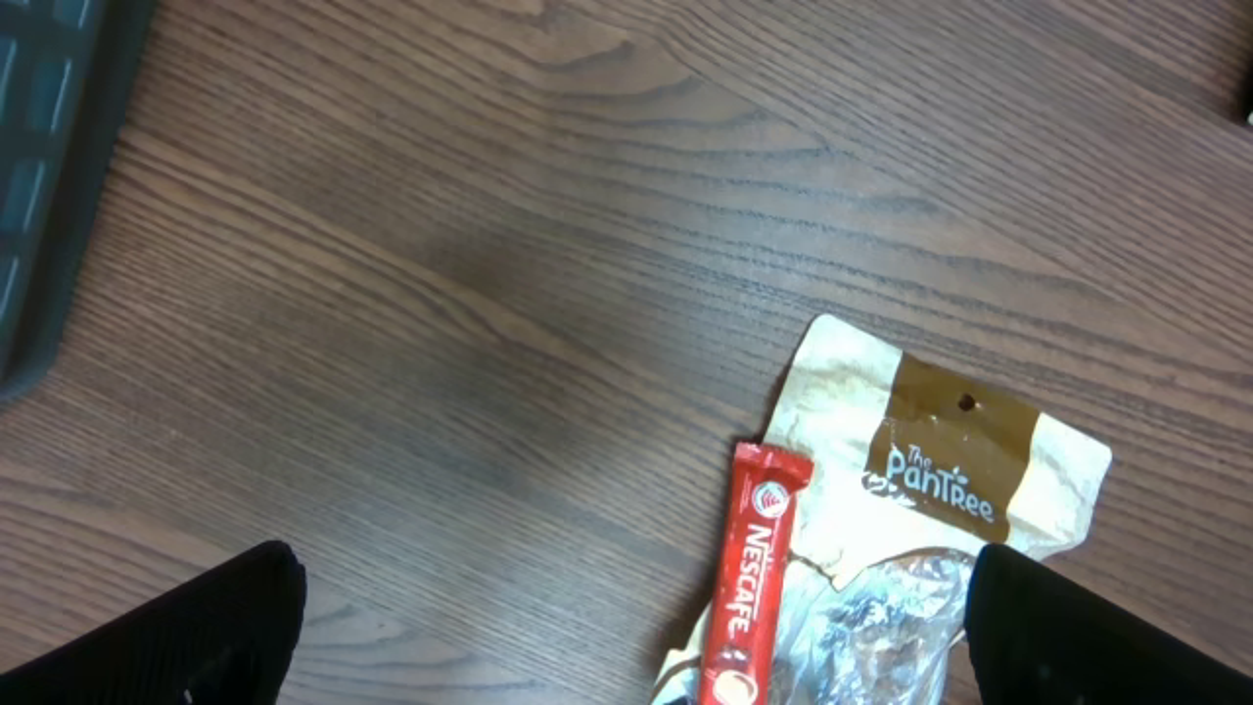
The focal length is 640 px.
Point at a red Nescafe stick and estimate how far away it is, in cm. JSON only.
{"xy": [772, 472], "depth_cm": 27.6}
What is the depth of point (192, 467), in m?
0.28
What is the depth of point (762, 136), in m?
0.27
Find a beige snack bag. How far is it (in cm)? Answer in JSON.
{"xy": [954, 470], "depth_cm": 27.8}
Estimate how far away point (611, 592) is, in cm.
30.2
